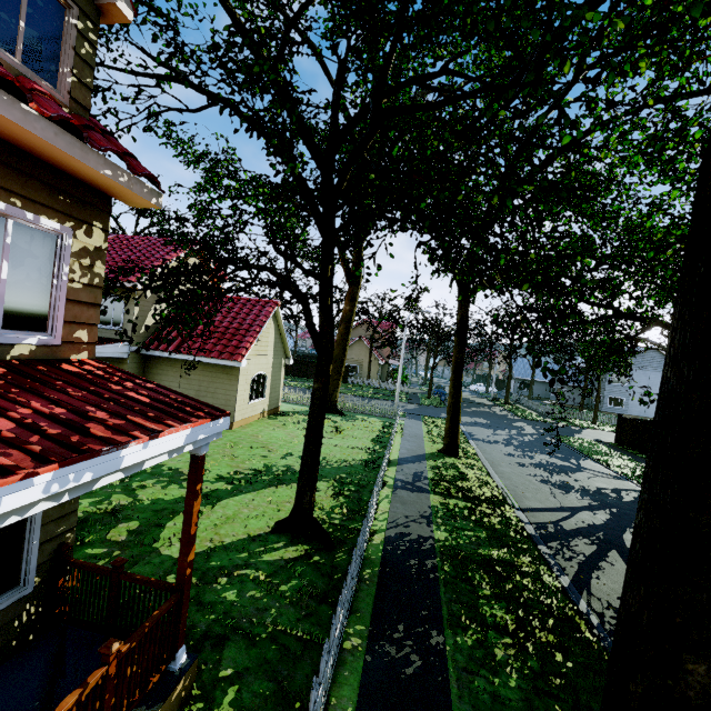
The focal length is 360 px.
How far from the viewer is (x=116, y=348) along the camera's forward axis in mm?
15875

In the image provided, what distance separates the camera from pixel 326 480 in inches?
471

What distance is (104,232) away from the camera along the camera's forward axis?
4707 mm

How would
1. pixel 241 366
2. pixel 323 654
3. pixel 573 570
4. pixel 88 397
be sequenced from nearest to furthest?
pixel 88 397 → pixel 323 654 → pixel 573 570 → pixel 241 366

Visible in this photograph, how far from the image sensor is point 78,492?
8.37ft

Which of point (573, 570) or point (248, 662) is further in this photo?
point (573, 570)

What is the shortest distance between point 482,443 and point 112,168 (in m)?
21.7

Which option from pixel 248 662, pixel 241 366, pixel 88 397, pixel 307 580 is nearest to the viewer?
pixel 88 397

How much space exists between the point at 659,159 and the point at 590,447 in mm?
21810

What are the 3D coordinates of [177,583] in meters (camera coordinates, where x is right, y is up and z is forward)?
(-2.15, -2.75, 4.29)

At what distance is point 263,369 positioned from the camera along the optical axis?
64.2 feet

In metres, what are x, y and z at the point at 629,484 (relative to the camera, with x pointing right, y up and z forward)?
(12.82, -6.06, 16.64)

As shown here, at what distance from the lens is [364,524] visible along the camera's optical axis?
24.9 feet

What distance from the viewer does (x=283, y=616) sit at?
5863 mm

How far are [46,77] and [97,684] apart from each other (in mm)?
6078

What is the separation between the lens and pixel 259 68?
4.09 m

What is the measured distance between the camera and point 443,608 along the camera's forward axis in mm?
6617

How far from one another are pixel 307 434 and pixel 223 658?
436 centimetres

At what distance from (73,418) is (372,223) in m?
8.76

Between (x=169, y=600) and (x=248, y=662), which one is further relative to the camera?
(x=248, y=662)

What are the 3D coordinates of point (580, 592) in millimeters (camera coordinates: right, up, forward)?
(4964, -5233, 7844)

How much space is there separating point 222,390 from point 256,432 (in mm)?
2579

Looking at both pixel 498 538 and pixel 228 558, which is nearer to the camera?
pixel 228 558
